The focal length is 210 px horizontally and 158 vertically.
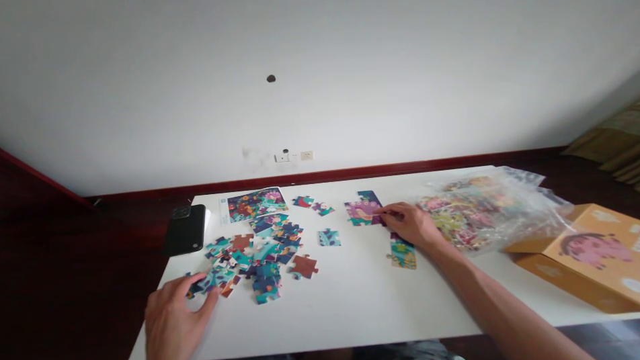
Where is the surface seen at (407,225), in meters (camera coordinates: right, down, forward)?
(0.173, 0.124, 0.448)

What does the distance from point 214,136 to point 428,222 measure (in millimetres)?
1368

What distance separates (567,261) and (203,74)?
1765 millimetres

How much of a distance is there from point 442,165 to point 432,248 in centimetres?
158.6

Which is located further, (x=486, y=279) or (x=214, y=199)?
(x=214, y=199)

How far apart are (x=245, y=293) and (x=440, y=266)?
0.359 metres

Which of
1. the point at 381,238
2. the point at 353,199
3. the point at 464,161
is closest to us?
the point at 381,238

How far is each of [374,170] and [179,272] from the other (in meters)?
1.477

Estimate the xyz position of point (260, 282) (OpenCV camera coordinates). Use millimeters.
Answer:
(-114, 257, 371)

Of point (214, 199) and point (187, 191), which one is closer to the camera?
point (214, 199)

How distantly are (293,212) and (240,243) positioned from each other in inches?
6.27

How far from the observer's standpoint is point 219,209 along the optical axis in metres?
0.535

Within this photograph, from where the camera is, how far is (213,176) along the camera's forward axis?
1485mm

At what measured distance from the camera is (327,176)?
5.472ft

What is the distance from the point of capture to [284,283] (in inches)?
14.70

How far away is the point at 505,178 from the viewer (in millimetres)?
525

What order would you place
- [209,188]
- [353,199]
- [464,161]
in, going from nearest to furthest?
[353,199] < [209,188] < [464,161]

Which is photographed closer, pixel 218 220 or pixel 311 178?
pixel 218 220

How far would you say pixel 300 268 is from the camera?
0.400m

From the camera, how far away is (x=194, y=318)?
269mm

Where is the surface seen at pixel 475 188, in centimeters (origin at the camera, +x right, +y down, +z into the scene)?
(35.8, 3.0, 54.9)

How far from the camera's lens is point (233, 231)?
1.548 ft

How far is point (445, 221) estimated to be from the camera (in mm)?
485
